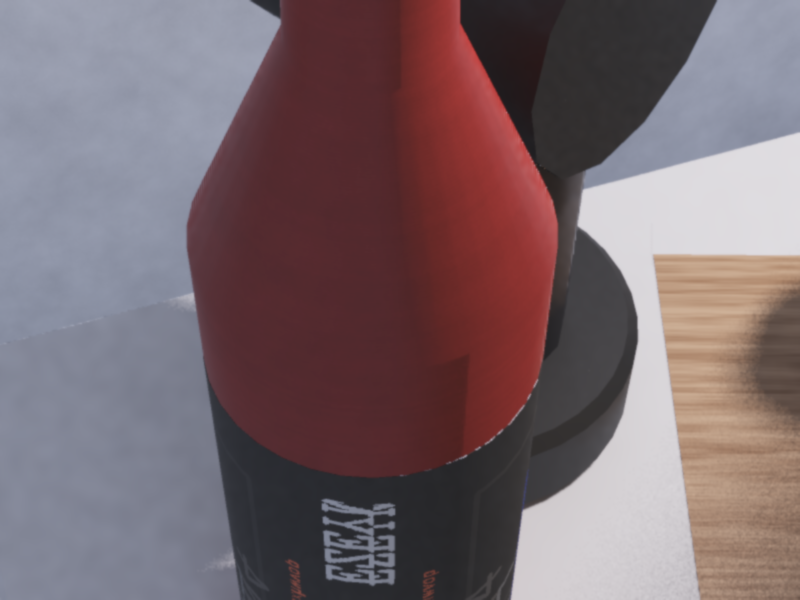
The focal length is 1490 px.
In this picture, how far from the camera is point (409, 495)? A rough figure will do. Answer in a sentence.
From where the picture was taken, point (409, 495) is about 0.32 meters away.
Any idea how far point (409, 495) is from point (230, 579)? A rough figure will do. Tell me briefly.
Straight-line distance, point (409, 495) to point (230, 579): 0.16 meters.
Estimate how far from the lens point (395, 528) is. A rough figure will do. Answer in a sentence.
Seen from the camera, point (395, 528) lies at a depth of 0.32 meters.
